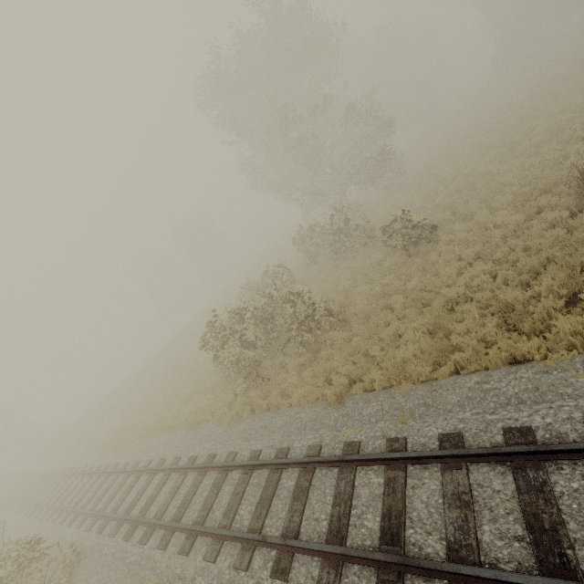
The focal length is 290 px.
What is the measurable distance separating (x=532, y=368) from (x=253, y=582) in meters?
6.61

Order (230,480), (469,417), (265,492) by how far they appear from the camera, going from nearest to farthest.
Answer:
(469,417) < (265,492) < (230,480)

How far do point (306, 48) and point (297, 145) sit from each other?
7.95 meters

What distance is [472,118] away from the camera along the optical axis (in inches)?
1137

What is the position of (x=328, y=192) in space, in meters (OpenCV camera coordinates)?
(3.90, -10.70, 31.56)

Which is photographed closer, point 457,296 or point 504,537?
point 504,537

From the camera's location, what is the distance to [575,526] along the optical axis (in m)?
3.57

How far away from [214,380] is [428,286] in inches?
424

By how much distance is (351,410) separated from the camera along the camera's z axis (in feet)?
24.7

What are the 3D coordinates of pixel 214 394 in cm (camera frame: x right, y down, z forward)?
(-374, 499, 1418)

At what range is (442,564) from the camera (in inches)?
151

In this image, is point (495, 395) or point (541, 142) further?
point (541, 142)

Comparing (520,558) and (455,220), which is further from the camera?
(455,220)

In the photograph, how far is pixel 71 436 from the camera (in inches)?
960

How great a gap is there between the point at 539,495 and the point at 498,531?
73 centimetres

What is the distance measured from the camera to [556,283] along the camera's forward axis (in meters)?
6.80

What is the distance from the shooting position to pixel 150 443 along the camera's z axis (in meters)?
13.5

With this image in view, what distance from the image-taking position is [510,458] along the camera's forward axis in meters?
4.45

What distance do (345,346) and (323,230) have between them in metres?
12.8

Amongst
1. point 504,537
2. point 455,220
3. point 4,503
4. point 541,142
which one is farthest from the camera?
point 4,503
